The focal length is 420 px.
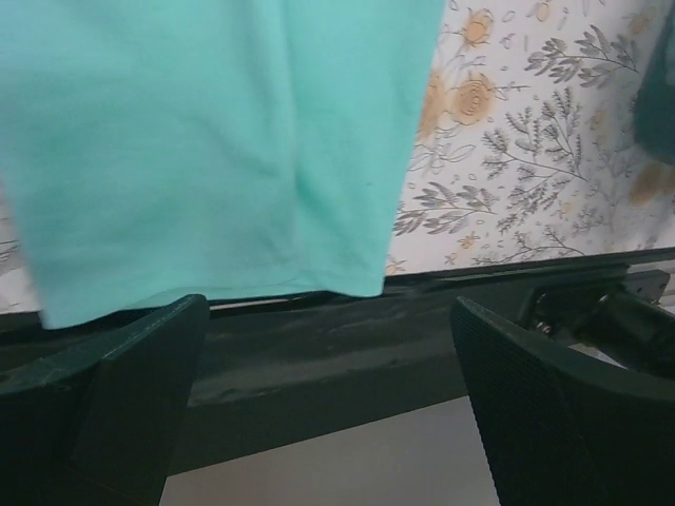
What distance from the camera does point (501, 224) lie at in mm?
302

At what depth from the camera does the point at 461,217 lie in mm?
283

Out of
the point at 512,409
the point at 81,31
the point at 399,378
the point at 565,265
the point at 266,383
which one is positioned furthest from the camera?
the point at 565,265

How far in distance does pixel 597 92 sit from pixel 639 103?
2.00 inches

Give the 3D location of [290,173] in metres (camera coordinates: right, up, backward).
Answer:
(-0.020, 0.044, -0.220)

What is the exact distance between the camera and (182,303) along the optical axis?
0.13 metres

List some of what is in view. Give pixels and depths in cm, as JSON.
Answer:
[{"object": "shirt hem", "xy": [231, 291], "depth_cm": 23.5}]

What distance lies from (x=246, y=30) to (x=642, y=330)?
38.0 cm

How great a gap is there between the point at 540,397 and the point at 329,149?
16.9 cm

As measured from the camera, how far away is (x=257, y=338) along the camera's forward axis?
25.8 cm

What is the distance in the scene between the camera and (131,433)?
0.10 m

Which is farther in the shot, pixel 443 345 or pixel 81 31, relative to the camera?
pixel 443 345

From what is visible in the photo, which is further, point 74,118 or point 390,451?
point 390,451

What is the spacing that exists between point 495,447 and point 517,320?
28.4cm

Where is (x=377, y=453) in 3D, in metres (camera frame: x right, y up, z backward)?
(0.043, -0.175, -0.366)

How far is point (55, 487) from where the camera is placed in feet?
0.24

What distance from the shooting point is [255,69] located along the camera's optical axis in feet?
0.62

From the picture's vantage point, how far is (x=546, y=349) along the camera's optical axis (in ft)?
0.31
